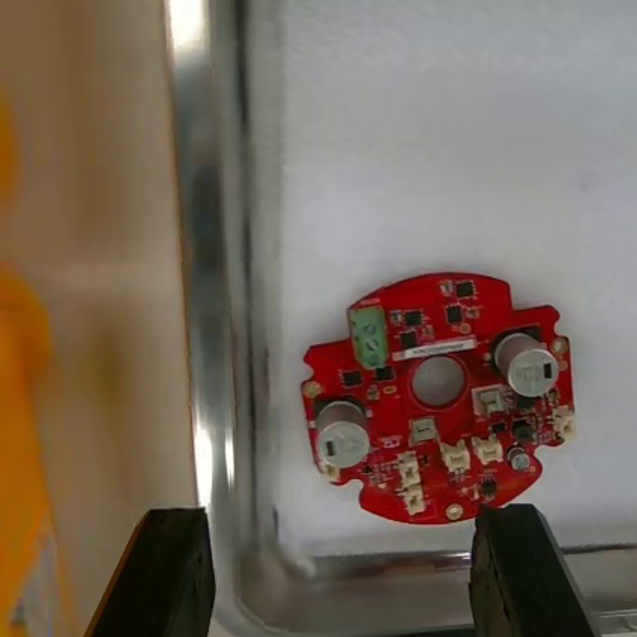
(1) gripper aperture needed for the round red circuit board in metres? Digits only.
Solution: 0.091
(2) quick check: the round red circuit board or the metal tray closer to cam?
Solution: metal tray
